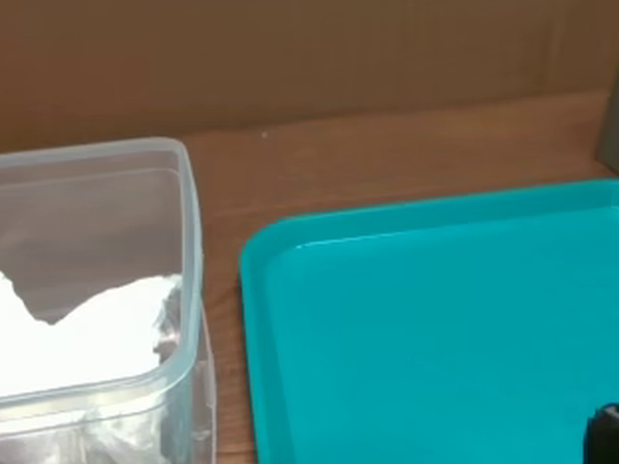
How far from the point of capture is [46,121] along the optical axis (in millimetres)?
594

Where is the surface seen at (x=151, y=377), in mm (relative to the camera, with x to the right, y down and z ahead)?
(-48, 44, 197)

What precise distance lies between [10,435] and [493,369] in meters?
0.232

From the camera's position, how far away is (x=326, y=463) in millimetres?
292

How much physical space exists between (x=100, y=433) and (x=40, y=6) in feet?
1.469

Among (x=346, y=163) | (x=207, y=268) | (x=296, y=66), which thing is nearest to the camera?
(x=207, y=268)

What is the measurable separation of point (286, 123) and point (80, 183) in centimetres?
30.8

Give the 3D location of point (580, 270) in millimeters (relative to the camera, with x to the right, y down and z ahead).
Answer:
(165, 23, 401)

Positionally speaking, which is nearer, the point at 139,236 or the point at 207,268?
the point at 139,236

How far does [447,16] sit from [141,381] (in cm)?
50.1

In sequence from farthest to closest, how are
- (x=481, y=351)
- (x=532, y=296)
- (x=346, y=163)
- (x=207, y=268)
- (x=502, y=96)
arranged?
(x=502, y=96)
(x=346, y=163)
(x=207, y=268)
(x=532, y=296)
(x=481, y=351)

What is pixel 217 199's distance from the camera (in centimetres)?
50.4

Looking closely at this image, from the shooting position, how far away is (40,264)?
0.370 m

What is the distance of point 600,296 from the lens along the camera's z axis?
38.1cm

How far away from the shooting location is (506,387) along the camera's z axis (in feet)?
1.069

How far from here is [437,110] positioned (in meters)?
0.633

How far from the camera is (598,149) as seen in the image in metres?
0.538

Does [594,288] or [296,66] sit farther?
[296,66]

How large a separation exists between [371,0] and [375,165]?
0.513 feet

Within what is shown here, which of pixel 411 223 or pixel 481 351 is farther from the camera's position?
pixel 411 223

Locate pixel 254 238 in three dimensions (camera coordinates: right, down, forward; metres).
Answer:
(-0.036, 0.004, 0.418)

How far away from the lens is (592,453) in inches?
3.87

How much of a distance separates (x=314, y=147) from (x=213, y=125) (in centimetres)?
11.2
